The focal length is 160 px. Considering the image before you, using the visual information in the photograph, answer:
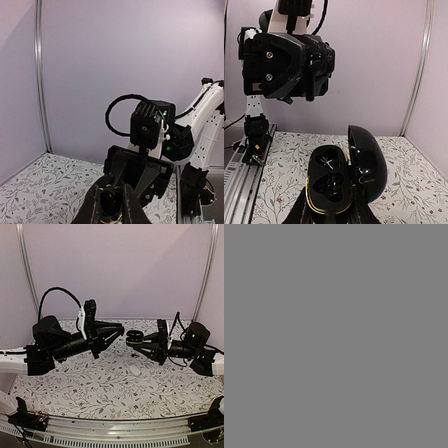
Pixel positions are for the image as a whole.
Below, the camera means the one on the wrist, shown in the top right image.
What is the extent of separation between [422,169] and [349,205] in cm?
67.8

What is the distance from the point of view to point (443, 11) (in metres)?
0.57

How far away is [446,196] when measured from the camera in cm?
43.9

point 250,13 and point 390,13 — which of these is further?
point 390,13

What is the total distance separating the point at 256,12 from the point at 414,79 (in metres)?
0.87

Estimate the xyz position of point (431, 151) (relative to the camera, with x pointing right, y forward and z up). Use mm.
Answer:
(470, 666, -191)

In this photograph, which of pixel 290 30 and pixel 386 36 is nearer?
pixel 290 30

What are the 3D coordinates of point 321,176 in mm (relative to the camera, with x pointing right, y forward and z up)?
(-7, 76, -33)

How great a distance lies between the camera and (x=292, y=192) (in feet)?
1.35

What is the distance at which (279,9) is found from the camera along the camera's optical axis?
0.14m

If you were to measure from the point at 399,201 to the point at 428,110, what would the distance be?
0.50 meters

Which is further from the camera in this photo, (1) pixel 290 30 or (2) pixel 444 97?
(2) pixel 444 97

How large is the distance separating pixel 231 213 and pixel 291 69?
1.340ft

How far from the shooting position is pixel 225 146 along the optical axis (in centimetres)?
51.6

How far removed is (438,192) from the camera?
460mm

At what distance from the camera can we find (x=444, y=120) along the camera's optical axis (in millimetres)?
610

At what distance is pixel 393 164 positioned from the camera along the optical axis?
2.003 feet
